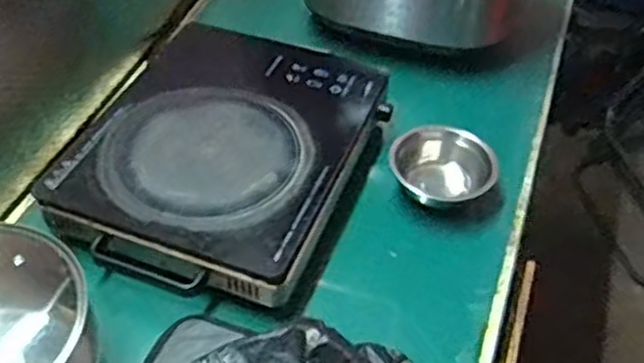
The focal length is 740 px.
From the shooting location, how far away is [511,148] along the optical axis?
1.151m

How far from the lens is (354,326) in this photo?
858 millimetres

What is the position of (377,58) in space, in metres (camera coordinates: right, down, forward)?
(0.086, -0.194, 1.161)

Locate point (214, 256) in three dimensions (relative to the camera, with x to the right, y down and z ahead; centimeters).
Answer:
(-11.3, 7.9, 77.4)

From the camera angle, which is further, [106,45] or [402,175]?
[106,45]

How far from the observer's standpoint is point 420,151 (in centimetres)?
95.8

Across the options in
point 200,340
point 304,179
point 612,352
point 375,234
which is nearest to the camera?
point 200,340

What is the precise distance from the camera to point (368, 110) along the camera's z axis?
1.028 metres

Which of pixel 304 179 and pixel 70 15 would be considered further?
pixel 70 15

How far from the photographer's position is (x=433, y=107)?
1.173m

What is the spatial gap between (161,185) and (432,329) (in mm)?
347

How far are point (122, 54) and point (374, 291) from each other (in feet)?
1.793

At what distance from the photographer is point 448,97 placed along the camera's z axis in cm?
115.8

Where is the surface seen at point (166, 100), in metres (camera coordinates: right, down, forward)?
(-0.201, -0.104, 0.941)

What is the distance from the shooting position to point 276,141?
0.899m

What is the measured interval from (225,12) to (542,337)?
113.6 cm

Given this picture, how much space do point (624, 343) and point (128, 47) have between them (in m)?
1.428

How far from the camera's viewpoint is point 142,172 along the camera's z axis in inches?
33.78

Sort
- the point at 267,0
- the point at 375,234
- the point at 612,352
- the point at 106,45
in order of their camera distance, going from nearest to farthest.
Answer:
the point at 375,234 < the point at 106,45 < the point at 267,0 < the point at 612,352

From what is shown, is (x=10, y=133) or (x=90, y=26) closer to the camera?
(x=10, y=133)

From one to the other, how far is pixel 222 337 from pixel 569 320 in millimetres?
1363

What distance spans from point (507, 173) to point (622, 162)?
3.997 feet

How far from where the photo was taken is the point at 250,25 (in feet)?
4.168
